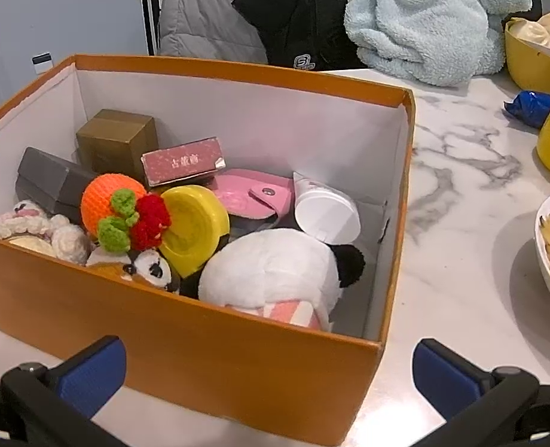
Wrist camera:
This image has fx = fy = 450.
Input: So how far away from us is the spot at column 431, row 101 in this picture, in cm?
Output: 52.3
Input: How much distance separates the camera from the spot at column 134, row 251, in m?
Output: 0.255
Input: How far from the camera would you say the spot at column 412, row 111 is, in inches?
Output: 11.0
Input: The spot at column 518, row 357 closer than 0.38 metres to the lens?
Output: yes
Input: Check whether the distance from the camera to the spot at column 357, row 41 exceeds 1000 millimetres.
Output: no
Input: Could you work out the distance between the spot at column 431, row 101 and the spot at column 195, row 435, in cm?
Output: 46.6
